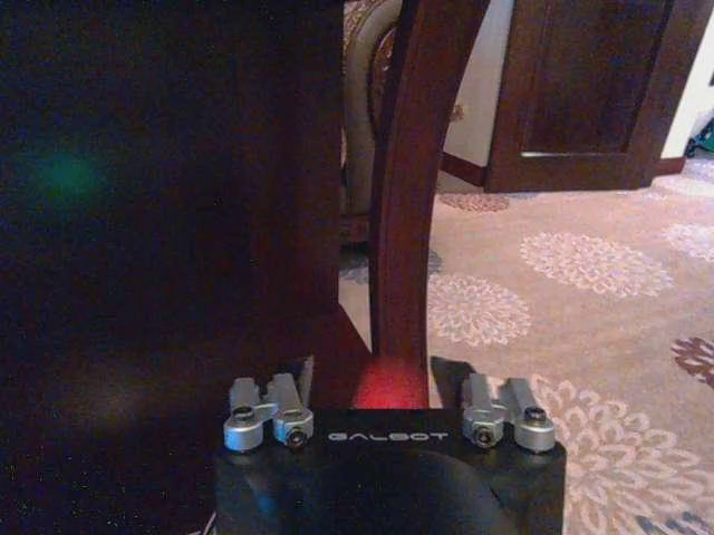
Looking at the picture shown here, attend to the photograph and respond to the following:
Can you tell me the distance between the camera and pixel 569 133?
1.744 metres

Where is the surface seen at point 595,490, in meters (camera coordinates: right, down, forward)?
(0.343, 0.312, 0.612)

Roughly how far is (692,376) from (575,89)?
4.091 feet

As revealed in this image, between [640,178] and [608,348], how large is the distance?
4.527ft

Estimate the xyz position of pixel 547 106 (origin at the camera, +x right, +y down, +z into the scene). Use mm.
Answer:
(756, -640, 1683)

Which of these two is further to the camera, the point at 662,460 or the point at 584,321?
the point at 584,321

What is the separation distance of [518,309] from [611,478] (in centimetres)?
45.4

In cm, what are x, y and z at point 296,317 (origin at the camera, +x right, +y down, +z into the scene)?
(-11.5, 9.5, 89.7)

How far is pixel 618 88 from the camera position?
170.8cm

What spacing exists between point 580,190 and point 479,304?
3.789ft

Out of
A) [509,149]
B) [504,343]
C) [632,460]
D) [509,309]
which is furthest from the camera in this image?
[509,149]

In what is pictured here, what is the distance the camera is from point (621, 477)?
0.630m

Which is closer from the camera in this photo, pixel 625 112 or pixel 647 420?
pixel 647 420

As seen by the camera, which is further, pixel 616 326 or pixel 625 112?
pixel 625 112

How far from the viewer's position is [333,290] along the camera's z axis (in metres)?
0.913

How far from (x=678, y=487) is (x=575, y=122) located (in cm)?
149.4

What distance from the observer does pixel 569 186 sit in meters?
1.841

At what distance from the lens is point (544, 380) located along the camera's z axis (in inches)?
32.12

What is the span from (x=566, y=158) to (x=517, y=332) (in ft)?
3.749

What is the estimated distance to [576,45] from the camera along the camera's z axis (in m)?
1.590

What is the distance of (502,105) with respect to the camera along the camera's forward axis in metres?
1.664

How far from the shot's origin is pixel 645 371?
843 mm

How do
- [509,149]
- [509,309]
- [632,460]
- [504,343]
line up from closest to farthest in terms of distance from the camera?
[632,460], [504,343], [509,309], [509,149]
